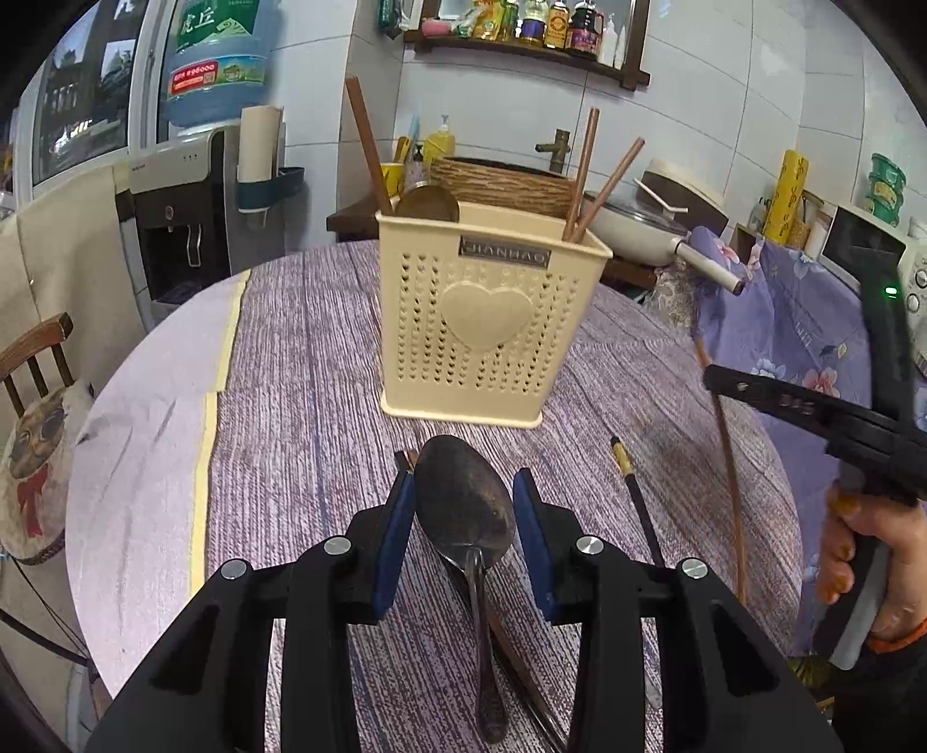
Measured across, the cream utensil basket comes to 13 centimetres.
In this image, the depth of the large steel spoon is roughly 14 centimetres.
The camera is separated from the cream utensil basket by 21 centimetres.
